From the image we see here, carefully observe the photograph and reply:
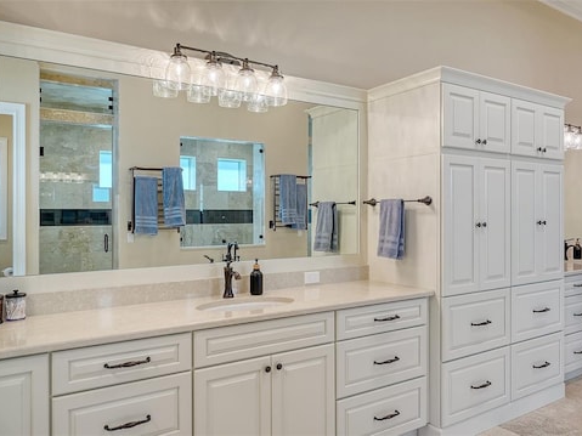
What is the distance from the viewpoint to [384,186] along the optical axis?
3144 mm

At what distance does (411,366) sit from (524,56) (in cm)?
325

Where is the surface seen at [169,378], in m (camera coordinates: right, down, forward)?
(-0.50, 0.66, 1.89)

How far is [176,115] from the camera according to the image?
258cm

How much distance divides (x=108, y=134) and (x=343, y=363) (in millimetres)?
1683

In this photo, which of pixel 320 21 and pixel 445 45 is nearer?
pixel 320 21

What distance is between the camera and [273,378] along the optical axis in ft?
7.15

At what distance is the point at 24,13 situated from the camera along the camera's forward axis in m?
2.15

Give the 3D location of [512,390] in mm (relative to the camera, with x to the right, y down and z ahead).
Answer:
(1459, 1141, 3134)

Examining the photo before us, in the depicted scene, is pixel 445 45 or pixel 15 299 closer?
pixel 15 299

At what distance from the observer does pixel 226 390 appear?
204 cm

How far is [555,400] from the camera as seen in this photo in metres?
3.46

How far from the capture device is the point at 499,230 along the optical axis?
307 centimetres

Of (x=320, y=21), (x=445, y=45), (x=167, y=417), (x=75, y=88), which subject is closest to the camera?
(x=167, y=417)

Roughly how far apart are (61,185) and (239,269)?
3.50 ft

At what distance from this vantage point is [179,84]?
2522 mm

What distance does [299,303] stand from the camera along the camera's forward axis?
2434mm

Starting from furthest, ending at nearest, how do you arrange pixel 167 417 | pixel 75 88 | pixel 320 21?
pixel 320 21, pixel 75 88, pixel 167 417

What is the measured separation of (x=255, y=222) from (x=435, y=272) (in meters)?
1.11

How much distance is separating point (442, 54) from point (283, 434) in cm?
304

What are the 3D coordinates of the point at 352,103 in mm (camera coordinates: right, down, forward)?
(427, -792, 3253)

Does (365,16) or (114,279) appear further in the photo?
(365,16)

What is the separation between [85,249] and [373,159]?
6.34ft
